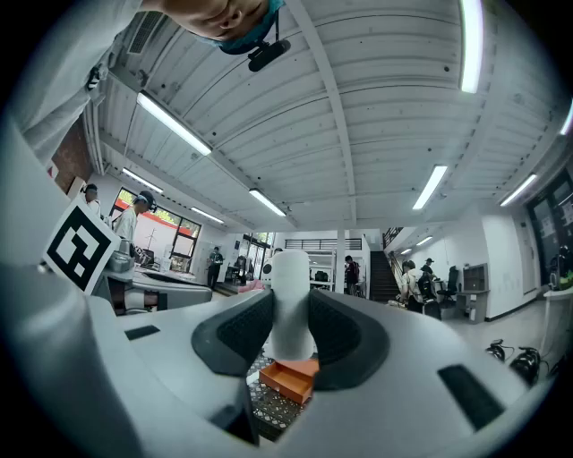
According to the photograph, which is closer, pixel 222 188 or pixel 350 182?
pixel 350 182

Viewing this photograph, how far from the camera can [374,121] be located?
1.197m

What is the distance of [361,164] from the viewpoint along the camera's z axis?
73.57 inches

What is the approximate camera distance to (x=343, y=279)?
3.286m

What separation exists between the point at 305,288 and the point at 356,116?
186.3 centimetres

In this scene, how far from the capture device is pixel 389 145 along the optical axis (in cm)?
143.3

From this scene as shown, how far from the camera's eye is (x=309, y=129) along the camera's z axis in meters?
1.495

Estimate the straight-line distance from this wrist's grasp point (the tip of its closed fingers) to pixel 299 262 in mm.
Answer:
26

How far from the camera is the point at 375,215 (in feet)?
10.697

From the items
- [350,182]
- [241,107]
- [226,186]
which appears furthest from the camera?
[226,186]

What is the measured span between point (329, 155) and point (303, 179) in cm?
72.6

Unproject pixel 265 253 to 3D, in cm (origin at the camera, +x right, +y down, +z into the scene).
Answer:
(-102.4, 118.0, 536.1)

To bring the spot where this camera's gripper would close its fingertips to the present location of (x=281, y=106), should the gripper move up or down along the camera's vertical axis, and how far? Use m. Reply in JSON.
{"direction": "up", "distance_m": 1.409}

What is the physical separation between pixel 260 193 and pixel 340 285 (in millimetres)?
2982

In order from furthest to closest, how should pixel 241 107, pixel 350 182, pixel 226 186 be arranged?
pixel 226 186 > pixel 350 182 > pixel 241 107

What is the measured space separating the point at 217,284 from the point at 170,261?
6.547 ft

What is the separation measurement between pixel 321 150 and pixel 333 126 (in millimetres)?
412

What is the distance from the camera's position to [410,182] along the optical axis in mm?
1926

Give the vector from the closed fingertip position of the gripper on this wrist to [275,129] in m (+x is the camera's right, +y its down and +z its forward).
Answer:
(-0.194, -1.306, 1.439)

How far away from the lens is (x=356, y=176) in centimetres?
214.0

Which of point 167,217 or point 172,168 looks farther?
point 167,217

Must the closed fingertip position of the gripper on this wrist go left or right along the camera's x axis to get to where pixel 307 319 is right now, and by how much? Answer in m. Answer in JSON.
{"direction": "right", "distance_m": 0.021}

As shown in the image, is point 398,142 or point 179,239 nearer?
point 398,142

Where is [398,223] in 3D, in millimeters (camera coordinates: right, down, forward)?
(2967, -41, 3117)

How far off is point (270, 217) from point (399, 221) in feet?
12.621

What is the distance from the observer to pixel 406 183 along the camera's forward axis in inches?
78.73

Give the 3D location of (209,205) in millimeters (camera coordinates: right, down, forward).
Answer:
(-2431, -579, 3638)
